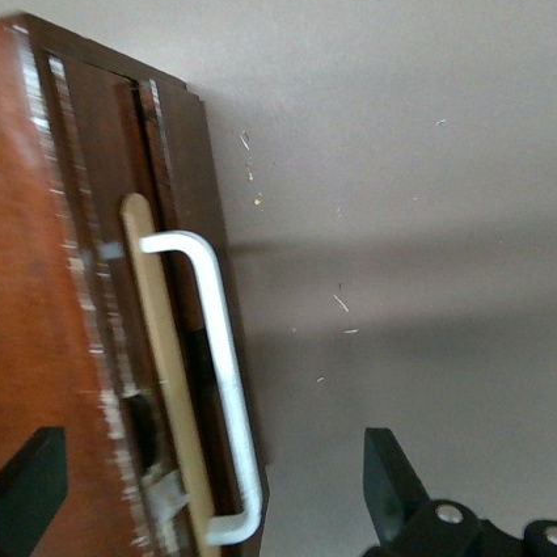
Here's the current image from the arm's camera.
fingertips to the white bar handle along approach axis: 8.5 centimetres
